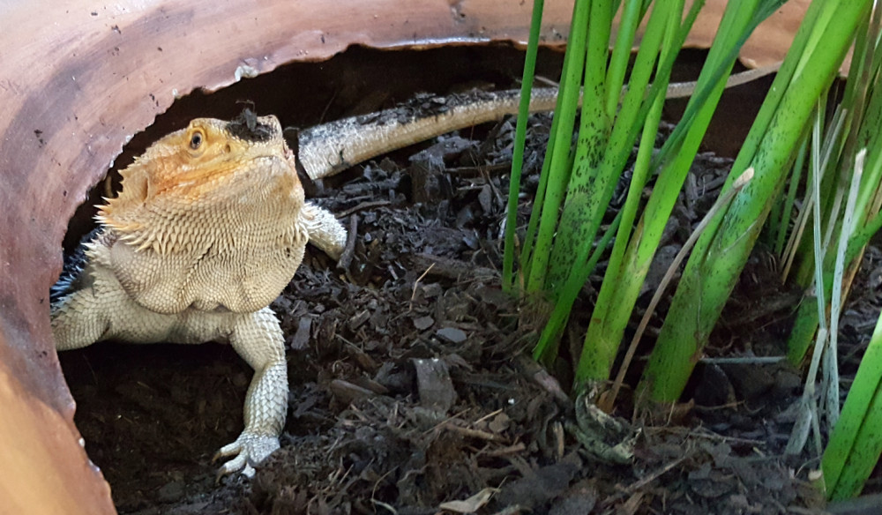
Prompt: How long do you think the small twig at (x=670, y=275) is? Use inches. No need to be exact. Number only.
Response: 3

